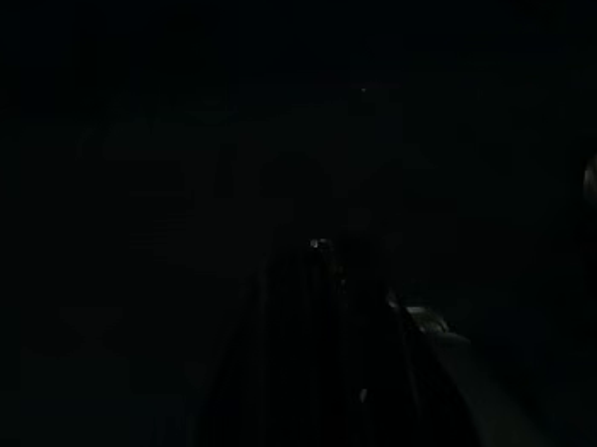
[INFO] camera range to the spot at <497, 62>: 64 cm
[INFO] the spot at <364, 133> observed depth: 65 cm
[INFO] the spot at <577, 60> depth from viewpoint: 65 cm
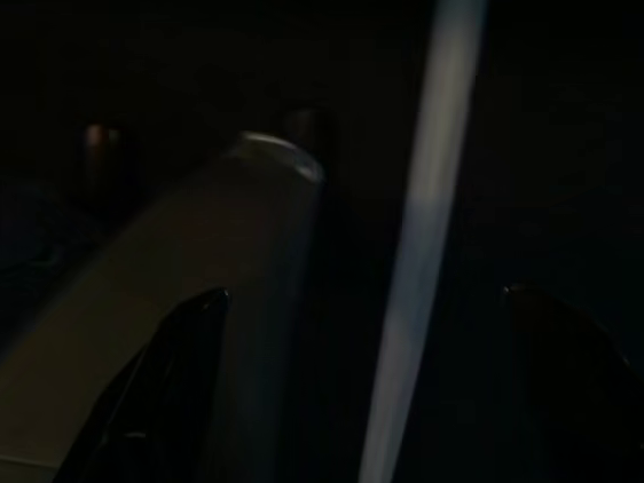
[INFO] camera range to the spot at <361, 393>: 73 cm
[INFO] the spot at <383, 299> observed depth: 68 cm
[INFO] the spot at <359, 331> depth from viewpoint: 69 cm
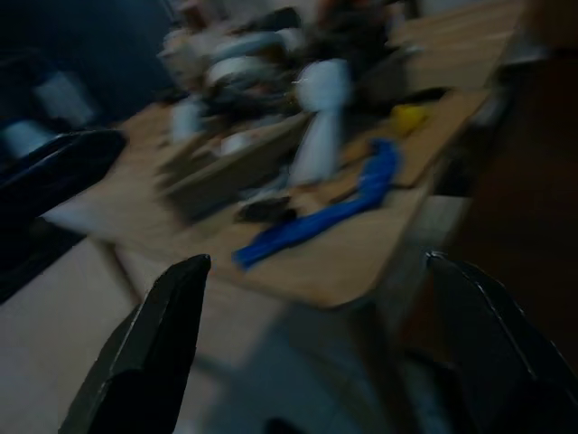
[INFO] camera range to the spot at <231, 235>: 37 cm
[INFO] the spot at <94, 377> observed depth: 6 cm
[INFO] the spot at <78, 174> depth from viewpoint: 19 cm
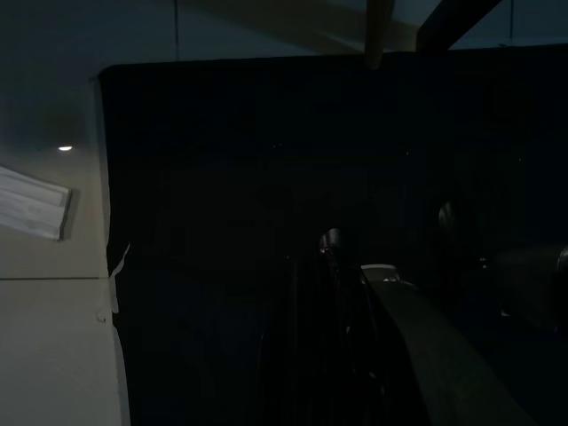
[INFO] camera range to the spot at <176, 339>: 66 cm
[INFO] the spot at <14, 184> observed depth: 65 cm
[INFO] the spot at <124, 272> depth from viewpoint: 66 cm
